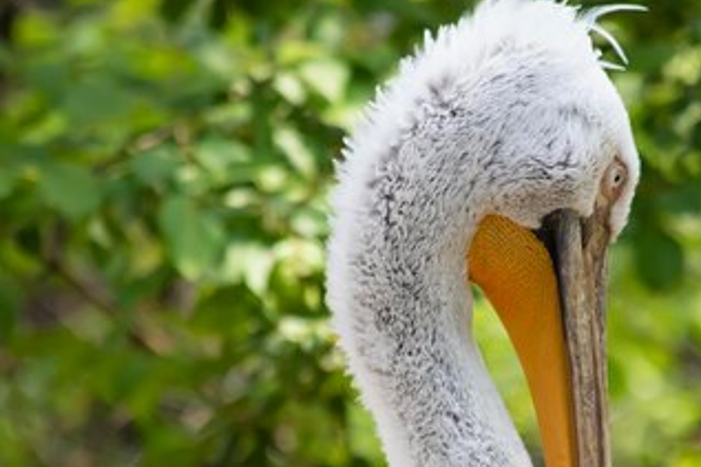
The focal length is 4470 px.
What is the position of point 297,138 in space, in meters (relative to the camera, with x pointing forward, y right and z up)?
(8.84, -0.10, 0.19)

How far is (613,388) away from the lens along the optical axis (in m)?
9.94

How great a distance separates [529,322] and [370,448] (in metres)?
3.88

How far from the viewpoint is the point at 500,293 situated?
7.07 meters

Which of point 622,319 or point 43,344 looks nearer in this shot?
point 43,344

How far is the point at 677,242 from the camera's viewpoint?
898 centimetres

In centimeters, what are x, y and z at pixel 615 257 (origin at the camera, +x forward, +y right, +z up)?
(1088, 65, -6)

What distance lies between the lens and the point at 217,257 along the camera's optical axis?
27.4 ft

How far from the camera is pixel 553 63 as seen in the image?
267 inches

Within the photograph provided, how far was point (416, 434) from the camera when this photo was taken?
671cm

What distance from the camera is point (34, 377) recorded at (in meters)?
12.2

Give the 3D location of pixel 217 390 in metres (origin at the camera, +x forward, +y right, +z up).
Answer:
(10.22, -0.30, -0.36)

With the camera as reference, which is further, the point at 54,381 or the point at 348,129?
the point at 54,381

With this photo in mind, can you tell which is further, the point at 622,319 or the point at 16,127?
the point at 622,319

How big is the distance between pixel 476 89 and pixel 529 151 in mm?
126

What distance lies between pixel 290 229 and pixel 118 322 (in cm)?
127

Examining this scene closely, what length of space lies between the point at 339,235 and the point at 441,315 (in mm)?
206

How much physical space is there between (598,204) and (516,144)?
27 centimetres

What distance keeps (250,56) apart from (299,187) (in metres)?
1.41

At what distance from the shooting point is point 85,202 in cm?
813

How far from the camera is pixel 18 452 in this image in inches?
531
